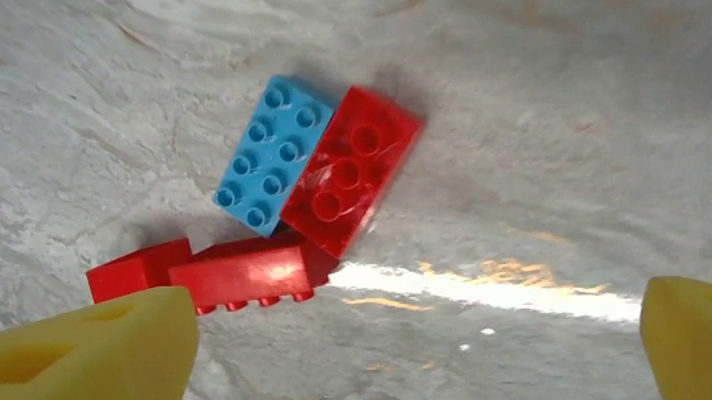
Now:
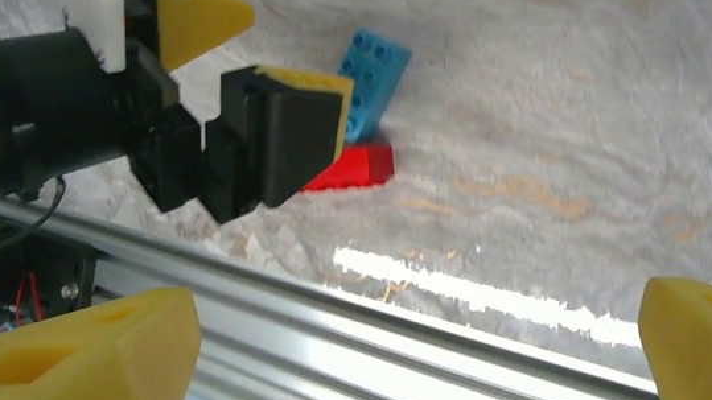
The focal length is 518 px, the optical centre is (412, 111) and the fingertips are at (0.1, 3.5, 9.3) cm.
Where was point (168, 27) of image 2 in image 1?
out of view
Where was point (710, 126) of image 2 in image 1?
out of view
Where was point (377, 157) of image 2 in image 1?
[313, 250]
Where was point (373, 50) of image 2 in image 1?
[290, 96]
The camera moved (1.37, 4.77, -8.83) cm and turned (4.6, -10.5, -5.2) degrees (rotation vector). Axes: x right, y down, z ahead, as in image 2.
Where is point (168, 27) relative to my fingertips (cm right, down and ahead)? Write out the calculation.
Match in image 1: out of view, so can't triangulate
Depth: about 27.5 cm
Right of the camera: about -13.1 cm
Down from the camera: about -4.5 cm
From the fingertips = (right, down, depth) - fingertips = (-13.1, -4.5, 27.5) - (0.1, 3.5, 9.3) = (-13.2, -8.0, 18.2) cm
Between the fingers? no
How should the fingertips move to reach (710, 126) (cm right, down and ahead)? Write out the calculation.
Match in image 1: out of view, so can't triangulate
Depth: about 24.9 cm
Right of the camera: about 14.5 cm
Down from the camera: about 0.7 cm
From the fingertips = (right, down, depth) - fingertips = (14.5, 0.7, 24.9) - (0.1, 3.5, 9.3) = (14.4, -2.8, 15.6) cm
Between the fingers? no
